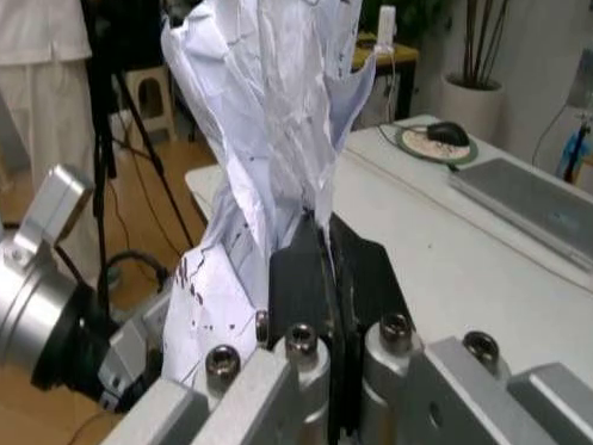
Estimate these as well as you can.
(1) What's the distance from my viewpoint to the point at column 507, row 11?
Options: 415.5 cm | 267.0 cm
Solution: 267.0 cm
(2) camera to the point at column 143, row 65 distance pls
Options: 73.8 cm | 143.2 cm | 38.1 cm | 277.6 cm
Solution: 277.6 cm
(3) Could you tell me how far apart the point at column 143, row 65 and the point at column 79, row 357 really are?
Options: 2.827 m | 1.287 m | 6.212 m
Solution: 2.827 m
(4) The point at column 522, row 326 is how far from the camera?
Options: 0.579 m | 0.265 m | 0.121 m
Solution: 0.579 m
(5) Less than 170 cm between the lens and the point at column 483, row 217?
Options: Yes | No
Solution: Yes
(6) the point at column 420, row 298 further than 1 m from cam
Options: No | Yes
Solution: No
